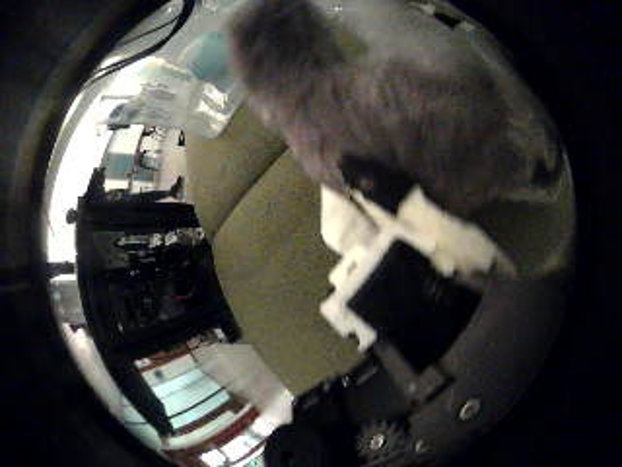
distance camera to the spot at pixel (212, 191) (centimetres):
19.3
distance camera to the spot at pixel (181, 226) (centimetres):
28.6
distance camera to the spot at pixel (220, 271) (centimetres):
19.3
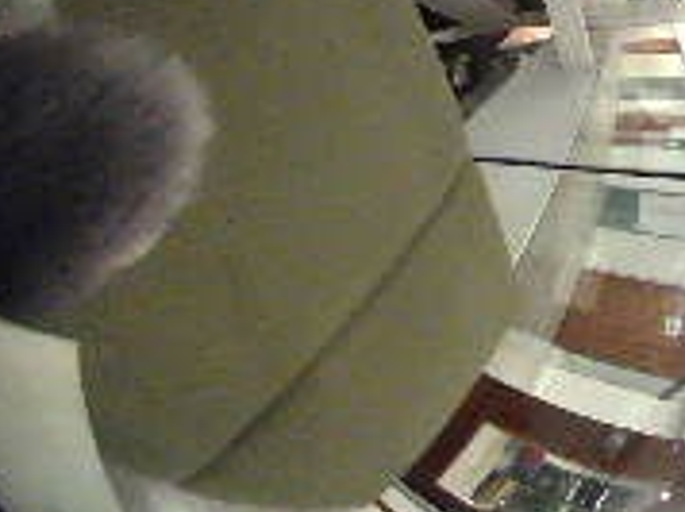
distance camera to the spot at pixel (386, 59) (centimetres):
29.0
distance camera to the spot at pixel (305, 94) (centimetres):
25.4
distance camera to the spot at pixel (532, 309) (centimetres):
182.1
